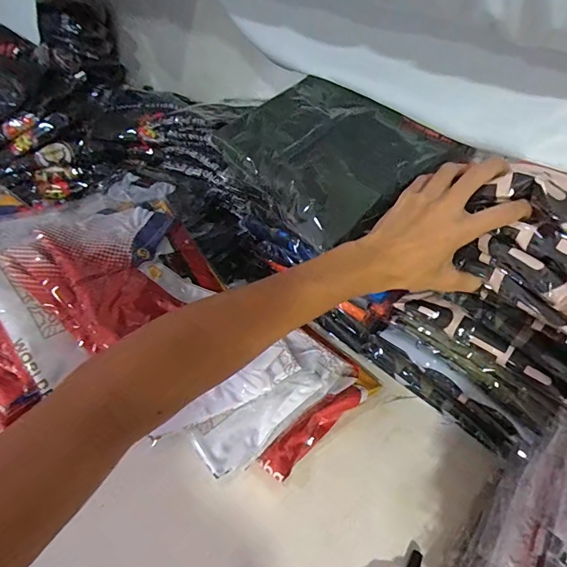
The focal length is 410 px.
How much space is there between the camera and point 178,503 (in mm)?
465

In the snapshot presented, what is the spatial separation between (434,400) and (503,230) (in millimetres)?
316

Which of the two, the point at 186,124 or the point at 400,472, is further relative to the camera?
the point at 186,124

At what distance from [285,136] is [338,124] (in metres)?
0.060

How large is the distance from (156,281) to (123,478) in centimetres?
23.4

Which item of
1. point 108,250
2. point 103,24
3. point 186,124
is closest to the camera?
point 108,250

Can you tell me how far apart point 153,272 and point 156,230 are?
8.0 cm

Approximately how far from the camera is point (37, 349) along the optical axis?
1.565ft

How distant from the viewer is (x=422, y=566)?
0.448m

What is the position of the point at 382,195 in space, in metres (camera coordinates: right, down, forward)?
(0.099, -0.088, 0.408)

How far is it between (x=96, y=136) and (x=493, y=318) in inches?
30.54

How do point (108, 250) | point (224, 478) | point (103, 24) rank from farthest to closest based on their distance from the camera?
point (103, 24)
point (108, 250)
point (224, 478)

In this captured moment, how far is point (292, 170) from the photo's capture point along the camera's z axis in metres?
0.436

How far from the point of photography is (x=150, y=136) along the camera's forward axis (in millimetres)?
800

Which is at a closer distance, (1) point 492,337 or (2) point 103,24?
(1) point 492,337

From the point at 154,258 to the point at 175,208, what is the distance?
0.428 feet

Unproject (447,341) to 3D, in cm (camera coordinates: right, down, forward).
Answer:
(20.9, 7.4, 51.8)

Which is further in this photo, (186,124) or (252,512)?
(186,124)

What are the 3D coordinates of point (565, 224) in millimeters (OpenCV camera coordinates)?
(212, -44, 306)

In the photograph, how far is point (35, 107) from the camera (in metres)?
0.762

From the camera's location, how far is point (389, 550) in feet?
1.510

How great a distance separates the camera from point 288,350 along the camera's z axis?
0.529 meters

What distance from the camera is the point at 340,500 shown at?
496mm
